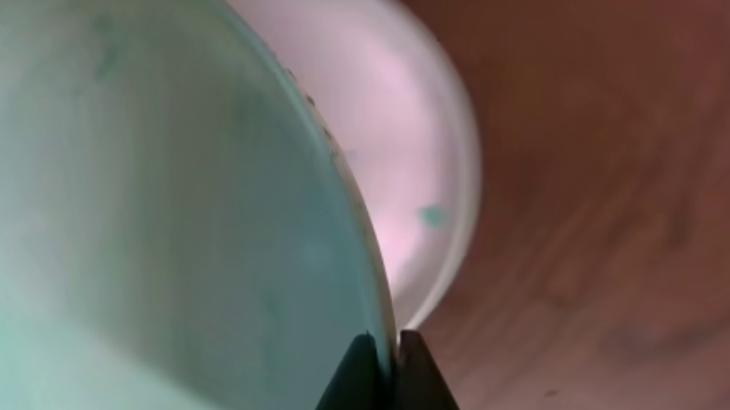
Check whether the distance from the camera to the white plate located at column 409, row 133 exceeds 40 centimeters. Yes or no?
no
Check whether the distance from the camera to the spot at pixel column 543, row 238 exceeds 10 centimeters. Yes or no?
yes
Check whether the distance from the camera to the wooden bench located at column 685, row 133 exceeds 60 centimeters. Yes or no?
no
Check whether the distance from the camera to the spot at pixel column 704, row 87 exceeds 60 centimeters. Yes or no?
no
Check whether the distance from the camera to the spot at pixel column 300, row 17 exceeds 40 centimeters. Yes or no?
no
